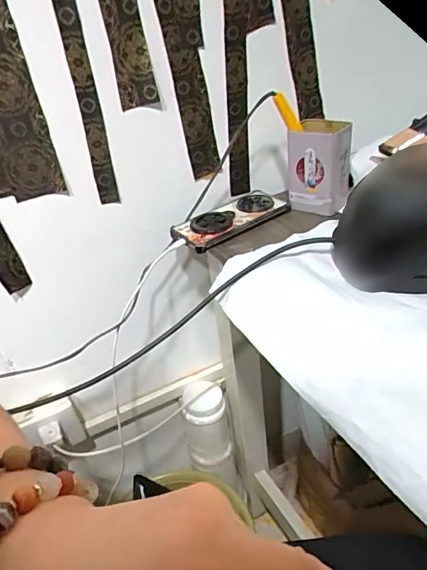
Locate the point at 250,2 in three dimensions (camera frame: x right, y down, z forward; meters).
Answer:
(0.046, -0.352, 0.570)

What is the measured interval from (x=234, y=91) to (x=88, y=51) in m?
0.20

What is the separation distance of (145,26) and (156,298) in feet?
1.25

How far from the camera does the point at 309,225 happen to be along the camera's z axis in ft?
2.01

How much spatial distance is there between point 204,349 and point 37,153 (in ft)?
1.42

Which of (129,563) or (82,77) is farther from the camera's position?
(82,77)

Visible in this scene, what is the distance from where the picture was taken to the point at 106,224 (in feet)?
2.18

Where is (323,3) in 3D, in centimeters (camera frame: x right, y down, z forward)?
(14.4, -36.8, 59.8)

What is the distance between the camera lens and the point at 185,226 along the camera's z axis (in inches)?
24.93

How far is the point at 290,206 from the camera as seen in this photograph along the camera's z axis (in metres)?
0.66

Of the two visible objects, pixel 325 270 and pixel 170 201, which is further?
pixel 170 201

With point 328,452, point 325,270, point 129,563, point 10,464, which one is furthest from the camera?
point 328,452

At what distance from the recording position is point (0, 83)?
509 millimetres

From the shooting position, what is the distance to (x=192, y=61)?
1.930ft

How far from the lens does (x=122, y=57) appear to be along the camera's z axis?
55.0 centimetres

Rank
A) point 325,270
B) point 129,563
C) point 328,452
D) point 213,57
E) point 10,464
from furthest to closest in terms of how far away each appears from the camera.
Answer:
point 328,452 > point 213,57 > point 325,270 > point 10,464 > point 129,563

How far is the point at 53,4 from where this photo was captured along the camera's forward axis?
496 millimetres

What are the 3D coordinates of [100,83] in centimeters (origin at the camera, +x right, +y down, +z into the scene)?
(-13.5, -24.1, 54.7)

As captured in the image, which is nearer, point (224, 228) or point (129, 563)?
point (129, 563)

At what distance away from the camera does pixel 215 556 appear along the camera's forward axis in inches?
6.38

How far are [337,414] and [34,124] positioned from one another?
46.0cm

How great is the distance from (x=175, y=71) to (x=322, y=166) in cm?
22.6
